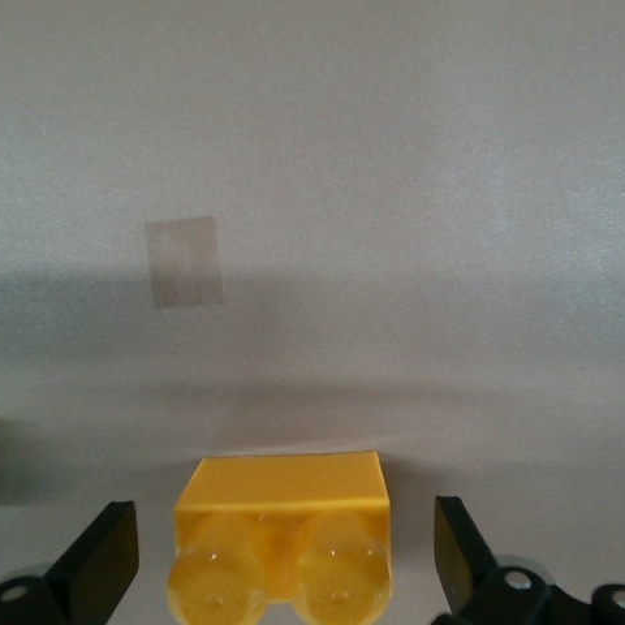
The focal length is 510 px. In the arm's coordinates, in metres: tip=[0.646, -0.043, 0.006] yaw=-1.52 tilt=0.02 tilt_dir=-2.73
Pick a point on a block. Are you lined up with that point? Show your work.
Block: at (271, 527)
Going straight down, the gripper lands at: (288, 508)
Gap right in the image ≈ -0.004 m
Gap up in the image ≈ 0.004 m
Image right, in the arm's axes = (cos(yaw), sin(yaw)) = (cos(-1.52), sin(-1.52)) = (0.051, -0.999)
Image up, in the arm's axes = (-sin(yaw), cos(yaw)) = (0.999, 0.051)
Move = gap right × image right + gap up × image up = -0.004 × (0.051, -0.999) + 0.004 × (0.999, 0.051) = (0.004, 0.004) m
Goal = tip + move = (0.646, -0.043) + (0.004, 0.004) = (0.650, -0.039) m
Length of the move = √(0.004² + 0.004²) = 0.006 m
Lined up (within 0.02 m)? 0.006 < 0.02, so yes
